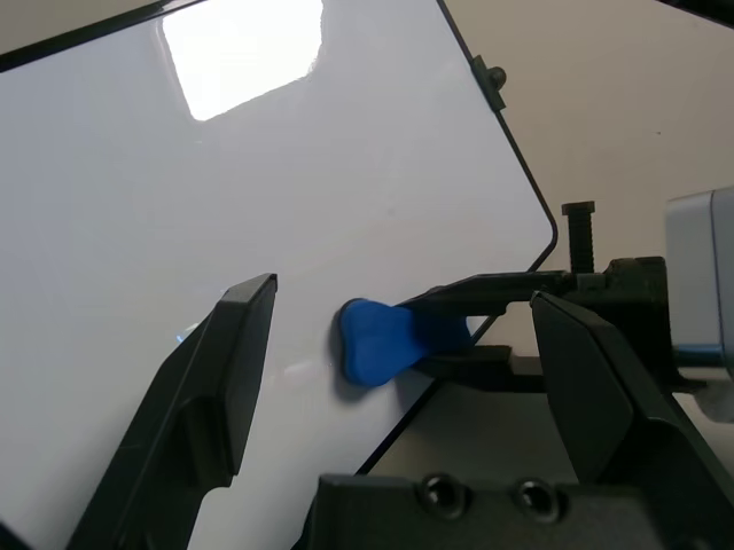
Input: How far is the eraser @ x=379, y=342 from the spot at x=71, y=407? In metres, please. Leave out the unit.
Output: 0.140
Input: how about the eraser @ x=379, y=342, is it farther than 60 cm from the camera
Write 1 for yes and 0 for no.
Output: 0
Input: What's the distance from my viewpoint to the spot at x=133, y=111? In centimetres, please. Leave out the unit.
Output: 19.8
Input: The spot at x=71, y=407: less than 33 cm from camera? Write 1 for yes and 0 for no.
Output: 1
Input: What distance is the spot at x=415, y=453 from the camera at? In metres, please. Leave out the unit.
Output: 0.264
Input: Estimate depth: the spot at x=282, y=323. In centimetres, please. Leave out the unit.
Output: 22.9
